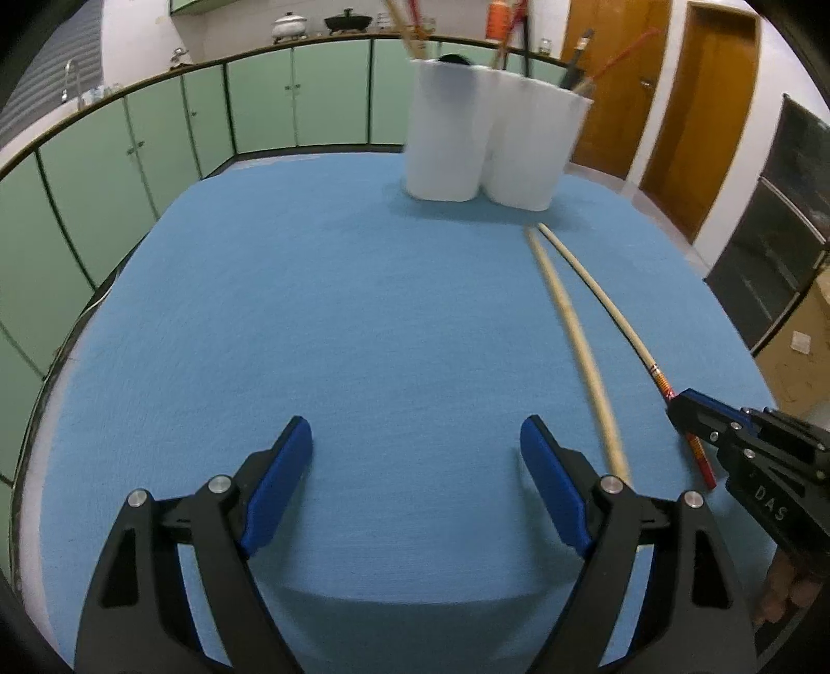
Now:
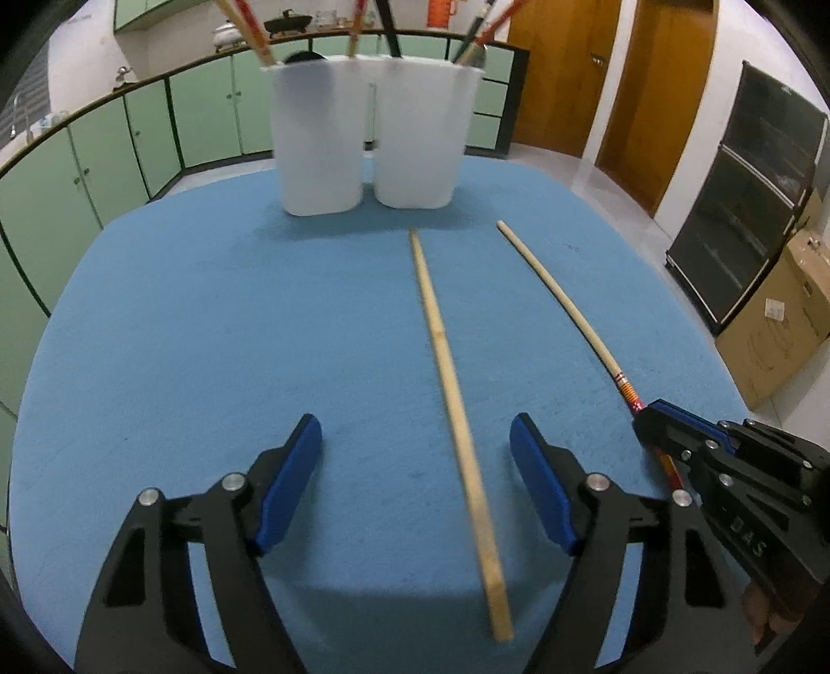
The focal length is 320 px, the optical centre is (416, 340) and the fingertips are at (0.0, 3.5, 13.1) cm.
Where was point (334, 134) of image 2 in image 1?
[469, 132]
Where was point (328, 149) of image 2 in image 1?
[460, 144]
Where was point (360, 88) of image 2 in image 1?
[497, 98]
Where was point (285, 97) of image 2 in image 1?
[434, 92]
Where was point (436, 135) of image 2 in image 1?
[548, 148]
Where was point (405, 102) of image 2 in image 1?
[529, 116]
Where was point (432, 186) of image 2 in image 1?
[538, 191]
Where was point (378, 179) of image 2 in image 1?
[492, 178]
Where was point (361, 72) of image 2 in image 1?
[499, 84]
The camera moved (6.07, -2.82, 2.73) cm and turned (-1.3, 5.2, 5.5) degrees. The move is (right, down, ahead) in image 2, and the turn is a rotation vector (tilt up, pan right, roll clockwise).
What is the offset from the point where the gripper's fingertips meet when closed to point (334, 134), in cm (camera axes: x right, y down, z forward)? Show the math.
Same point in image 1: (469, 132)
Lens distortion: too large to triangulate
Estimated depth ≈ 17.7 cm
Right of the camera ≈ -5.5 cm
Down from the camera ≈ -13.9 cm
From the fingertips = (right, down, depth) - fingertips = (-5.5, -13.9, 17.7) - (0.0, 3.5, 13.1) = (-5.5, -17.4, 4.6) cm
If I closed now, would that point be between the fingertips? no
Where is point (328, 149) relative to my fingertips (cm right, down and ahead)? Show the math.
Same point in image 1: (460, 144)
Lens distortion: too large to triangulate
Estimated depth ≈ 18.5 cm
Right of the camera ≈ -6.1 cm
Down from the camera ≈ -13.2 cm
From the fingertips = (right, down, depth) - fingertips = (-6.1, -13.2, 18.5) - (0.0, 3.5, 13.1) = (-6.1, -16.7, 5.4) cm
If I closed now, would that point be between the fingertips? no
